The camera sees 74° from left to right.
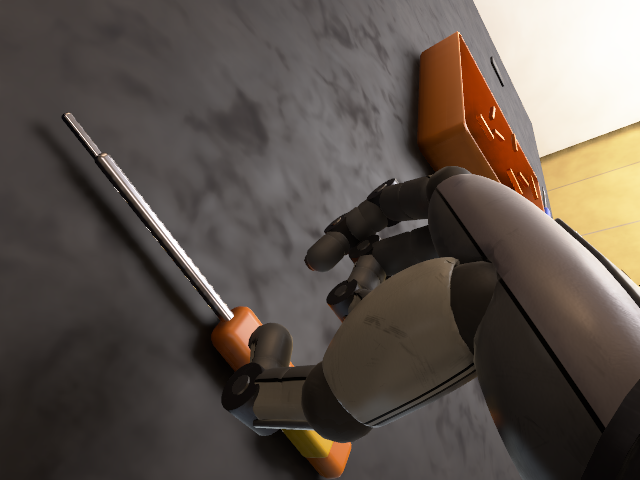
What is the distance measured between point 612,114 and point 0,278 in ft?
7.63

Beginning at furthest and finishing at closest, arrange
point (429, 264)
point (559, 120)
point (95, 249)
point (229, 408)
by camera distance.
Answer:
1. point (559, 120)
2. point (95, 249)
3. point (229, 408)
4. point (429, 264)

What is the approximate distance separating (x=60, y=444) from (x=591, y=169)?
89.39 inches

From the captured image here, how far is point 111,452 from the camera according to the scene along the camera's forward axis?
0.420 feet

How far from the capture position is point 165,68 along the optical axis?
7.42 inches

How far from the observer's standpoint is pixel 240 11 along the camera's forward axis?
0.25m

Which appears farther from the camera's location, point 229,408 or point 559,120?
point 559,120

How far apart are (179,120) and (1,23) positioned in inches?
2.62

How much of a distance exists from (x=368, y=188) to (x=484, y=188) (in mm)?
211

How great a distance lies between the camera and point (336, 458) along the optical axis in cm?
18.4

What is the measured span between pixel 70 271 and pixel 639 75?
7.308 feet

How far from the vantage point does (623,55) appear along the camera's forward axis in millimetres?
1681

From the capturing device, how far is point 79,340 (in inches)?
5.11

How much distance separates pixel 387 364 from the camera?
0.08 metres

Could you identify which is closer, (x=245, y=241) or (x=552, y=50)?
(x=245, y=241)

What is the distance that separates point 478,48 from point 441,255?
924 millimetres

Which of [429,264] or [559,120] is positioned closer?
[429,264]

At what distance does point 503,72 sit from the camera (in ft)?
3.53

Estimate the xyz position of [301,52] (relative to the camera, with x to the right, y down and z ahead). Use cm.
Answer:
(-1.3, -12.8, 28.9)

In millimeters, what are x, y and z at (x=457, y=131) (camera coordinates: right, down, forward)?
(127, -100, 390)

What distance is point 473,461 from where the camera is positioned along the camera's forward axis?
318mm

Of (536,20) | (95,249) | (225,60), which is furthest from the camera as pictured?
(536,20)

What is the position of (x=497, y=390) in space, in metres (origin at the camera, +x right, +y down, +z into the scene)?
(0.028, 0.023, 0.066)
